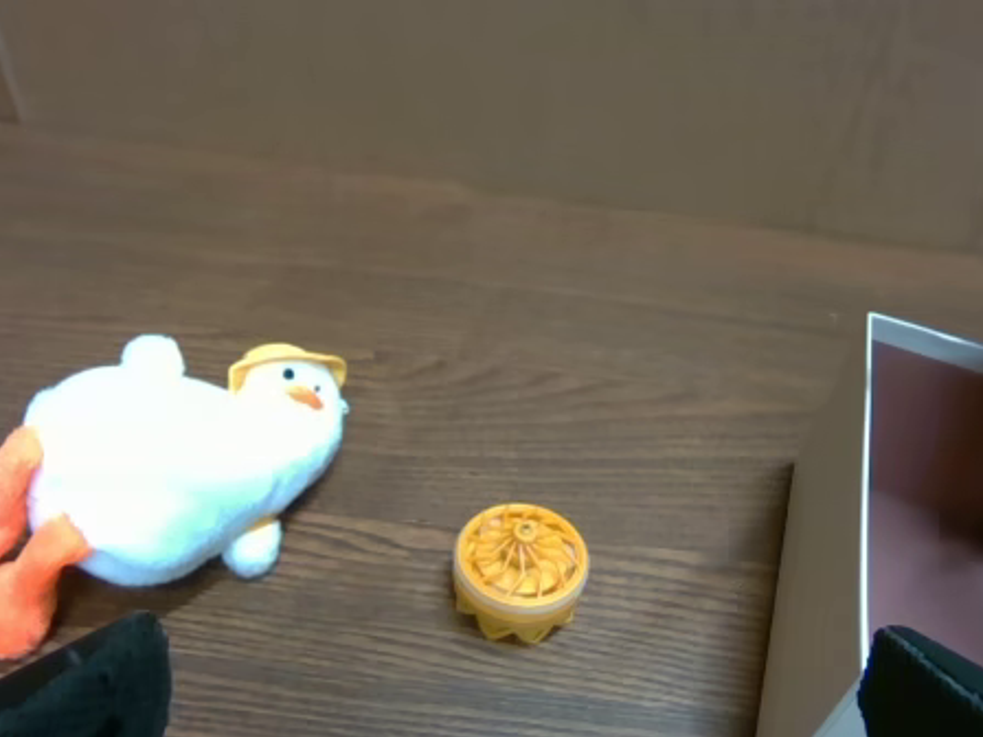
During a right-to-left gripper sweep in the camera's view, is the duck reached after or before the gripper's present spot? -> after
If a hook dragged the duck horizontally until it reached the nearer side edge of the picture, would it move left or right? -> left
